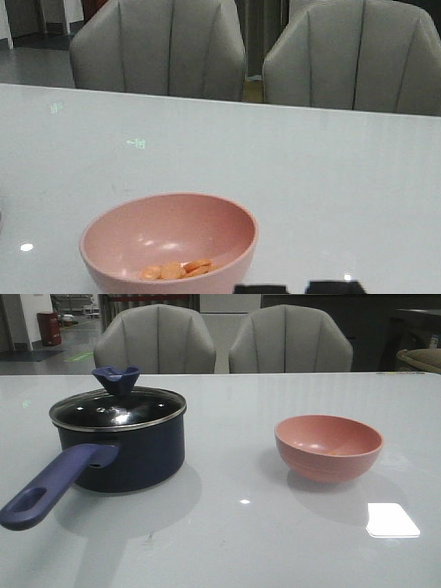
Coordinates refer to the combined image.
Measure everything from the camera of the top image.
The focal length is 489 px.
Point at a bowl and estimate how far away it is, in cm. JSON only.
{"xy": [170, 252], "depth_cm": 43.0}
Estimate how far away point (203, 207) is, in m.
0.444
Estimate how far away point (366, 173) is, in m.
0.647
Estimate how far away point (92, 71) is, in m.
1.348
